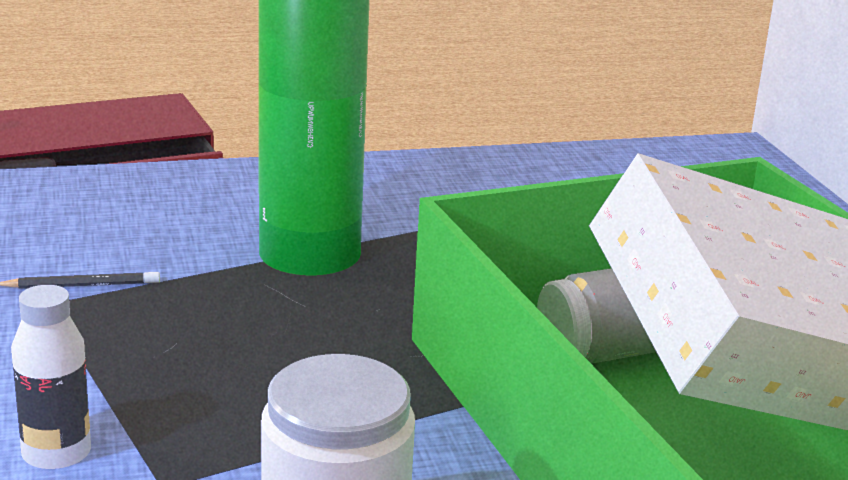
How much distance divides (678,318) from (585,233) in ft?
0.807

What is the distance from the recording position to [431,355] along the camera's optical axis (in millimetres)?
1009

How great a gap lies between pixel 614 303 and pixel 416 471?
202mm

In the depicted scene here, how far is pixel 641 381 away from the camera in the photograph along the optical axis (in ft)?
3.280

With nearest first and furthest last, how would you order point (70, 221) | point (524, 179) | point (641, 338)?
1. point (641, 338)
2. point (70, 221)
3. point (524, 179)

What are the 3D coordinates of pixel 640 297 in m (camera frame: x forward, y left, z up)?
(0.854, -0.137, -0.036)

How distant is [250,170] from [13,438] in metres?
0.481

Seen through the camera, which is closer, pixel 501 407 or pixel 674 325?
pixel 674 325

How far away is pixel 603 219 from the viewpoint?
35.77 inches

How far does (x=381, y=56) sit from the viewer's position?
14.274 ft

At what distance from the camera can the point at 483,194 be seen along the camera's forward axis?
1.003 metres

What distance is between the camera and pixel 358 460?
29.52 inches

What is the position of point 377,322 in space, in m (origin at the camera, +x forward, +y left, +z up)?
(1.065, 0.037, -0.065)

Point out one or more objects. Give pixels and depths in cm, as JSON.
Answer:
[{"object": "jar", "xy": [338, 421], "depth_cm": 74.9}]

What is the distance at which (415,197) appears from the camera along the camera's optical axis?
1287 millimetres

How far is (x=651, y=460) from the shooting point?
724 mm

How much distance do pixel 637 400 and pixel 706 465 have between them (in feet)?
0.279
